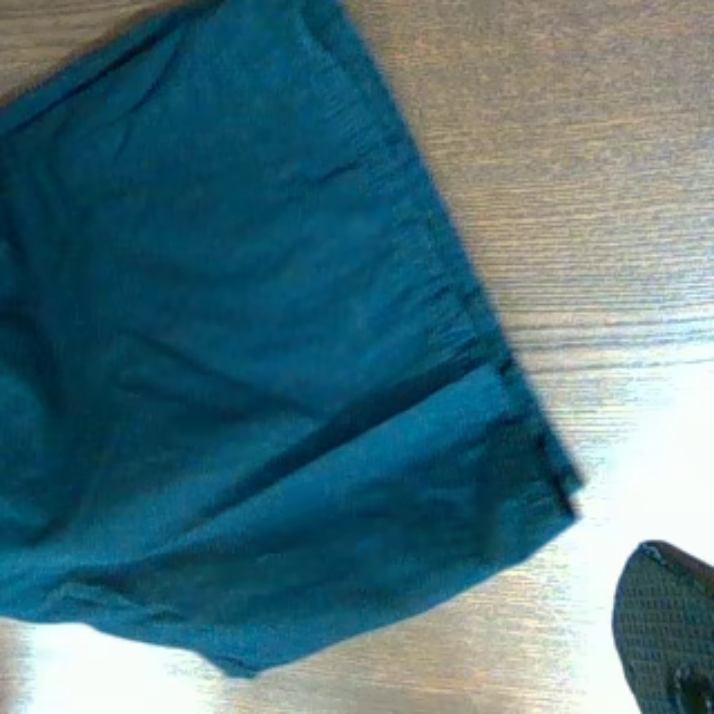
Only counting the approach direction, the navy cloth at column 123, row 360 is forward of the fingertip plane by 25.7 centimeters.
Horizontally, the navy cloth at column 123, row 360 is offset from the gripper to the left.
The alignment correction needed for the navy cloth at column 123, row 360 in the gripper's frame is 8.2 centimeters left and 10.7 centimeters down.
